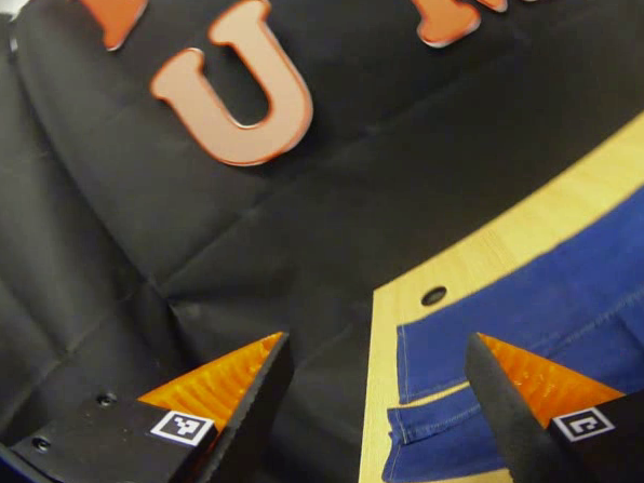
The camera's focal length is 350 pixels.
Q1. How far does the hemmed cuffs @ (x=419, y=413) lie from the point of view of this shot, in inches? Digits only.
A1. 16.0

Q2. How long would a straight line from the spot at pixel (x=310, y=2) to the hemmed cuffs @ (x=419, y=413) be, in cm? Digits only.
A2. 72.6

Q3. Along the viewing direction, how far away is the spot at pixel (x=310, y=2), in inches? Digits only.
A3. 17.3

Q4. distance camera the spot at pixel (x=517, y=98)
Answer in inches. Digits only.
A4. 18.4

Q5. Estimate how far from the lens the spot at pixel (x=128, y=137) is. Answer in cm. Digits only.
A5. 61.8

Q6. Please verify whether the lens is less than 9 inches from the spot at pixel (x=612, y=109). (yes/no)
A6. no

